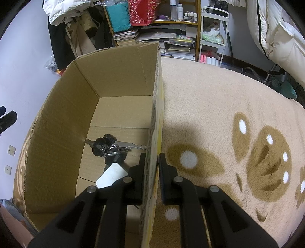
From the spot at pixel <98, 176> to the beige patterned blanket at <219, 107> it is 0.249 m.
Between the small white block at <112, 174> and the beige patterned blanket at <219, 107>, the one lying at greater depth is the beige patterned blanket.
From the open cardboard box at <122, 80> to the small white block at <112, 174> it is 0.151 m.
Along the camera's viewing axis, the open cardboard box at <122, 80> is 0.187 m out.
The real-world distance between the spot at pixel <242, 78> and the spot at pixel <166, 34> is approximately 0.769 m.
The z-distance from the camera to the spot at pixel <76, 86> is 0.161 m.
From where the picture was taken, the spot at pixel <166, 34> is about 0.714 m away.
